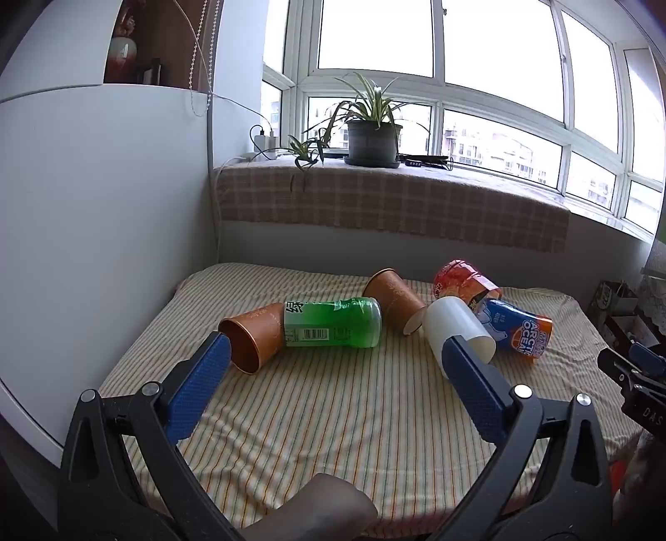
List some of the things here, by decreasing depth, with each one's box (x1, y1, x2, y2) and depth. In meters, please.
- white power adapter: [253, 129, 278, 161], 0.696 m
- potted spider plant: [327, 72, 405, 168], 0.548 m
- plaid cloth: [216, 159, 570, 253], 0.497 m
- red snack canister: [432, 260, 502, 312], 0.359 m
- brown paper cup: [363, 268, 426, 335], 0.327 m
- green plastic bottle: [284, 297, 381, 348], 0.292 m
- white cup: [422, 296, 496, 379], 0.286 m
- brown paper cup: [218, 303, 285, 374], 0.252 m
- plaid cloth: [100, 263, 639, 538], 0.225 m

